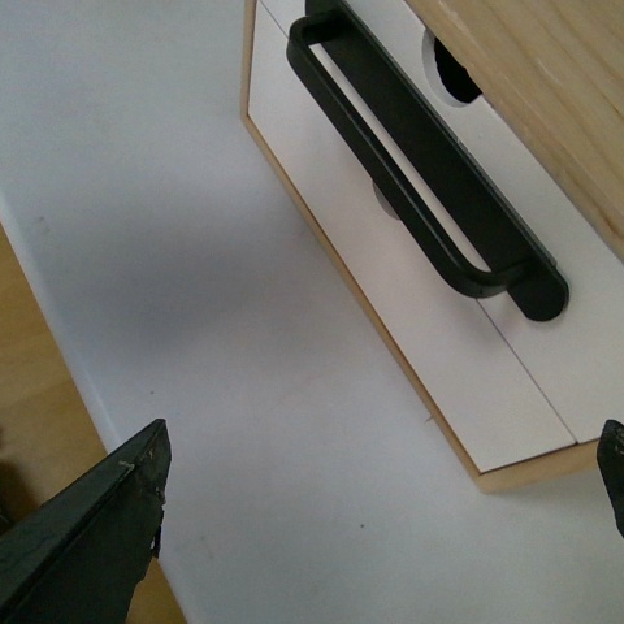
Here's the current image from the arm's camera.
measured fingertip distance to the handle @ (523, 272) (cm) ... 13.6
